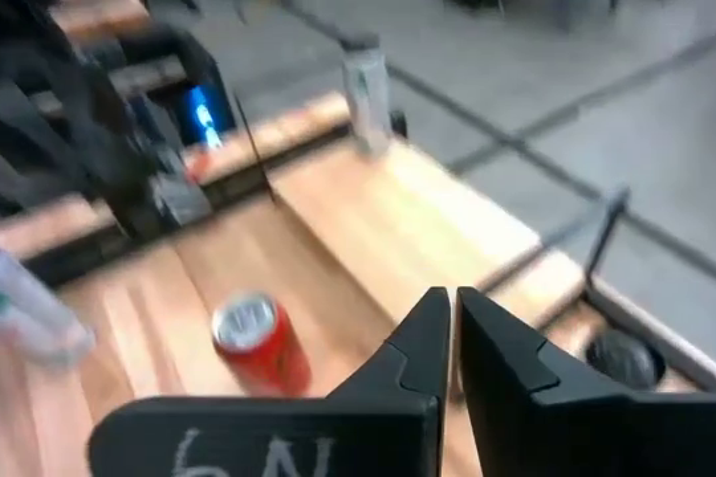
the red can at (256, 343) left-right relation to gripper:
Left.
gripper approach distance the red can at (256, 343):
20.0cm.
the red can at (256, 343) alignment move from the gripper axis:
Left 14.2cm / down 14.9cm.
